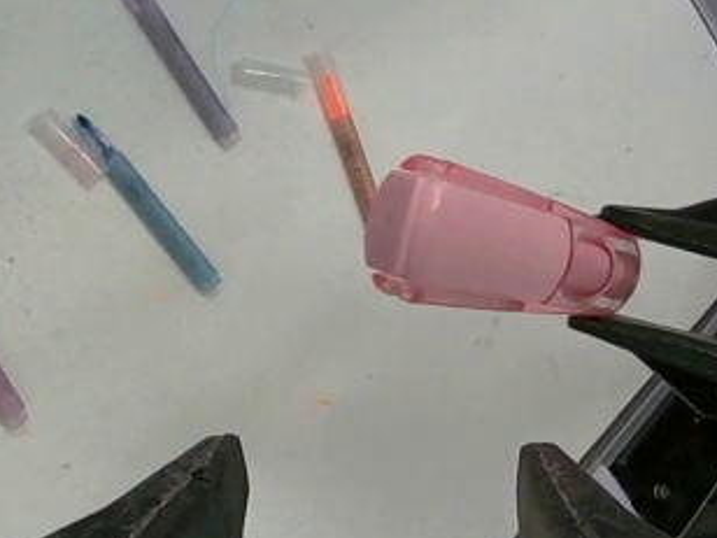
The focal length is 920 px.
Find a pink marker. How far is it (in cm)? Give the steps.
Location: (457, 238)
Endpoints: (482, 308), (522, 189)
Size in pixels = sqrt((522 - 482)**2 + (308 - 189)**2) = 126 px
True size ~ 2.4 cm
Depth = focal length * true size / size in pixels = 920 * 2.4 / 126 = 17.5 cm
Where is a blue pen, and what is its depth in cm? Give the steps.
Location: (152, 210)
Endpoints: (75, 117), (214, 289)
Size in pixels = sqrt((214 - 75)**2 + (289 - 117)**2) = 221 px
True size ~ 10.7 cm
Depth = focal length * true size / size in pixels = 920 * 10.7 / 221 = 44.5 cm
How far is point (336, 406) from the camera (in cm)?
50.3
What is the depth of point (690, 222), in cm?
21.6
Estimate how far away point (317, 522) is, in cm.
48.8
